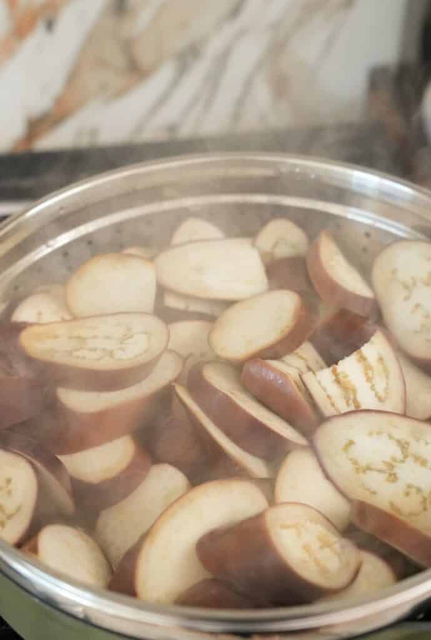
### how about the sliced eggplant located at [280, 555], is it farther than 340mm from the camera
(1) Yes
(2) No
(1) Yes

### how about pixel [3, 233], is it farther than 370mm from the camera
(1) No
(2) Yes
(2) Yes

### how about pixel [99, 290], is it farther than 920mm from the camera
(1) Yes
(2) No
(2) No

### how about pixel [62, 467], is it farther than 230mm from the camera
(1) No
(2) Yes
(2) Yes

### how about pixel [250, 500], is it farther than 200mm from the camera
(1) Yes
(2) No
(1) Yes

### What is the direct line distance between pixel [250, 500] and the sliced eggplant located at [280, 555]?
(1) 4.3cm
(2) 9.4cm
(1) 4.3cm

